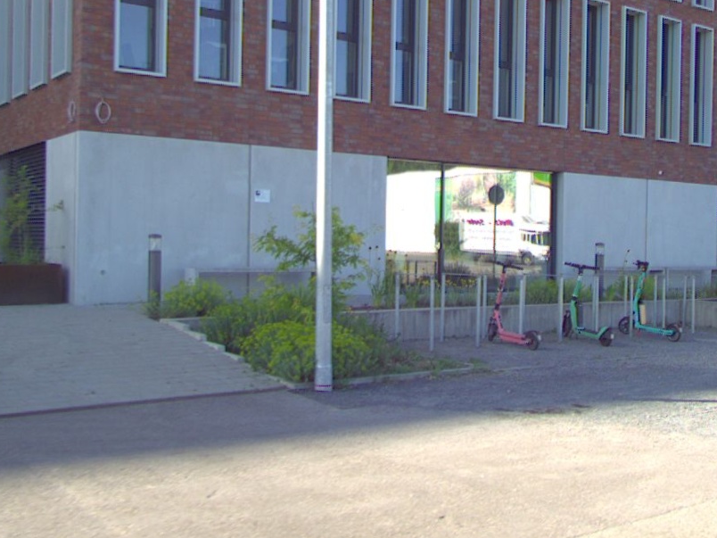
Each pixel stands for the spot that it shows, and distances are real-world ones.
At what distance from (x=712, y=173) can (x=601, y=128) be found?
174 inches

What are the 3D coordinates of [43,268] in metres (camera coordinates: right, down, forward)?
(-4.85, -0.01, 13.65)

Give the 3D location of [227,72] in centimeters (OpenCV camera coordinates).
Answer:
(-224, -324, 1511)

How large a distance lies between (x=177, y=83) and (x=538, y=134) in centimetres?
834

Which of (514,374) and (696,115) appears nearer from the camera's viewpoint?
(514,374)

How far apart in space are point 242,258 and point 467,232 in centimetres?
887

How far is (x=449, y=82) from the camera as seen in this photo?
1909cm

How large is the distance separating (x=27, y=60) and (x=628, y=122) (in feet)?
44.9

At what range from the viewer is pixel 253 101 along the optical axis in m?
15.2

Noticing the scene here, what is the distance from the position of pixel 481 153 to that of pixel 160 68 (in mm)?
6972

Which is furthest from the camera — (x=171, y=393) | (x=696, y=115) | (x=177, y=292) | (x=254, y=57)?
(x=696, y=115)

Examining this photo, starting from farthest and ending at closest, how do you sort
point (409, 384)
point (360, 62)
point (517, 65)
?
point (517, 65)
point (360, 62)
point (409, 384)

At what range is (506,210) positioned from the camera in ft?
70.3

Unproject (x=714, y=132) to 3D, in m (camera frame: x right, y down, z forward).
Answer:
(9.11, -3.36, 22.54)

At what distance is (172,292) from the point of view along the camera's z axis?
1182 cm

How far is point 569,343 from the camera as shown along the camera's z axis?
1289 centimetres

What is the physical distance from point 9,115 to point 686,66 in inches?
623

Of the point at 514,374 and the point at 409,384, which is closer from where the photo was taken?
the point at 409,384

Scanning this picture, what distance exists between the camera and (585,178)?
65.5 feet

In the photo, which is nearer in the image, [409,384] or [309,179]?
[409,384]

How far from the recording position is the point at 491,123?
721 inches

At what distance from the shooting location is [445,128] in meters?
17.6

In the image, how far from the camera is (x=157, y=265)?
1434 centimetres
